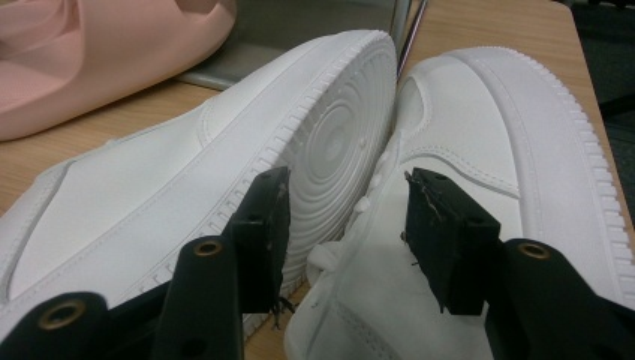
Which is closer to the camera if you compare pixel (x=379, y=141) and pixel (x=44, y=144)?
pixel (x=379, y=141)
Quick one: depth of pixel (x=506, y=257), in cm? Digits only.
6.5
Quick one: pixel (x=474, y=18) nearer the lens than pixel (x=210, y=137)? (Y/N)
N.
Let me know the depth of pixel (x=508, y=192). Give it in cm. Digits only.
11.2
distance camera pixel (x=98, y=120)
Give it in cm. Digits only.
28.0
